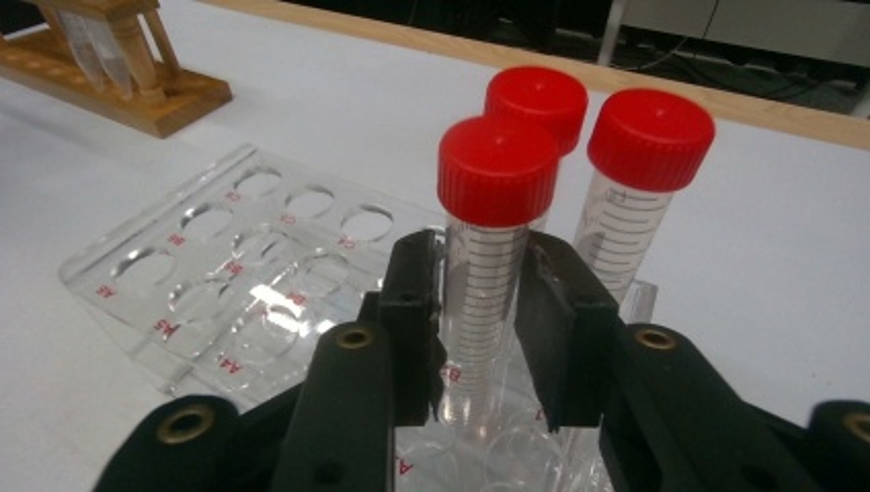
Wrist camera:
To move the view from the red cap @ <653, 132> over to the red-capped test tube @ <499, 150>, should the frame pan left or right?
left
Which should a helper touch first if told to work through the objects from right to left in this photo, the red-capped test tube or the red cap @ <653, 132>?
the red cap
